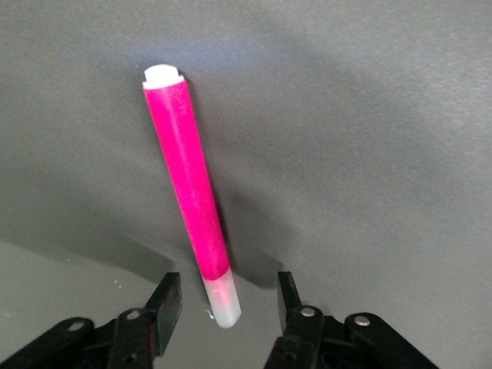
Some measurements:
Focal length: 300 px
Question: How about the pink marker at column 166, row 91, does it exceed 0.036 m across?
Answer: No.

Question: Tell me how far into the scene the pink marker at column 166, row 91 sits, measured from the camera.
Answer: Around 106 mm.

